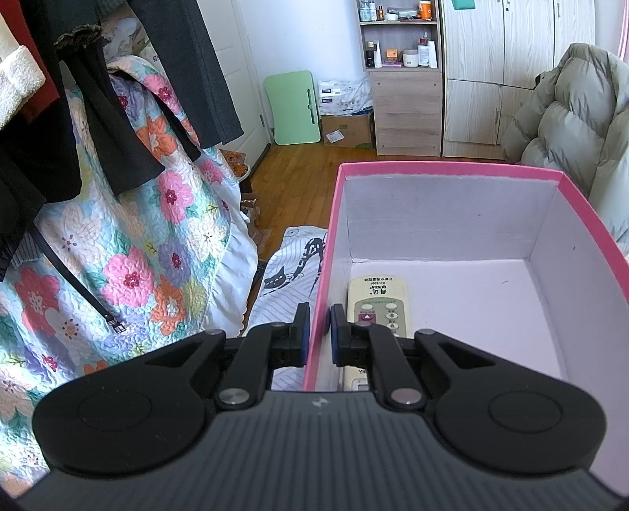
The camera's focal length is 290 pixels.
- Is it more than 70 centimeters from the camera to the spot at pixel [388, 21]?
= yes
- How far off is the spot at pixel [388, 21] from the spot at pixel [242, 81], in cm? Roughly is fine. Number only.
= 105
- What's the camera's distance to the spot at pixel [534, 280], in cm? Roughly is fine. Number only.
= 23
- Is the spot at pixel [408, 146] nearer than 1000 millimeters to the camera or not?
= no
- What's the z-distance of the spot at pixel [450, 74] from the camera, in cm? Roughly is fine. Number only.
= 140
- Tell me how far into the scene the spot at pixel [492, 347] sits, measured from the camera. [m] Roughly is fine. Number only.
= 0.20
